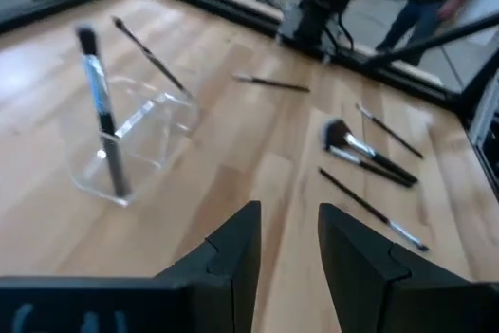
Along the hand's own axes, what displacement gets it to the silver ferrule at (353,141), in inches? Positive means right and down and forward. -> (+4.4, +2.5, +13.0)
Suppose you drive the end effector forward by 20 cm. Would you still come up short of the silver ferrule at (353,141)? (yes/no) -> Yes.
